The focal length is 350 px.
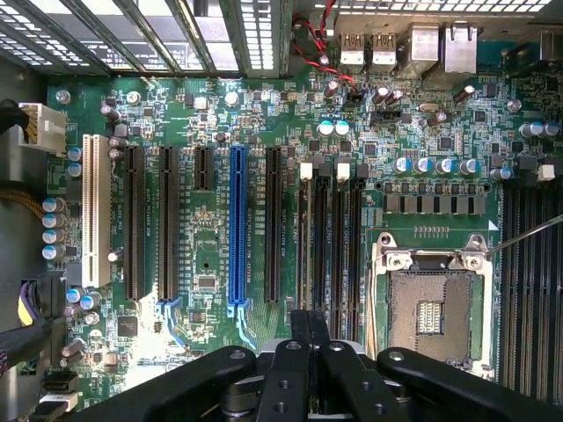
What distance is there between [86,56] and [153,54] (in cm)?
3.8

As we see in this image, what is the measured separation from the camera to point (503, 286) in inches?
8.29

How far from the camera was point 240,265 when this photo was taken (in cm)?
20.2

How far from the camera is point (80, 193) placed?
202 mm

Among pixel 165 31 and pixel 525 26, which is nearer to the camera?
pixel 525 26

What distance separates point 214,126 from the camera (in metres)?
0.207

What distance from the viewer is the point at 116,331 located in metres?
0.208

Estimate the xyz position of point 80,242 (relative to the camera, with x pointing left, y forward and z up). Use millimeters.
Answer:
(120, 207, -16)

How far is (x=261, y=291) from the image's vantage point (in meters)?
0.209

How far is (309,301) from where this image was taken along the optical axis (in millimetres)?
207

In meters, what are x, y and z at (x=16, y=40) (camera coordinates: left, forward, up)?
(0.126, 0.163, 0.084)

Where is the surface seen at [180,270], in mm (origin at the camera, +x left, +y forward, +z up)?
(60, 208, -33)

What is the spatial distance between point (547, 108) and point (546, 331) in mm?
136

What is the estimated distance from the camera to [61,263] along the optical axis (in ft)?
0.675

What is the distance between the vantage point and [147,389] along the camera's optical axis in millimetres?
81

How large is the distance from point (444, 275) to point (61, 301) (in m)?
0.228

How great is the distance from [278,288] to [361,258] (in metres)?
0.053

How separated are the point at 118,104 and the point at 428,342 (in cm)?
23.6

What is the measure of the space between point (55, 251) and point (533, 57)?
0.962ft
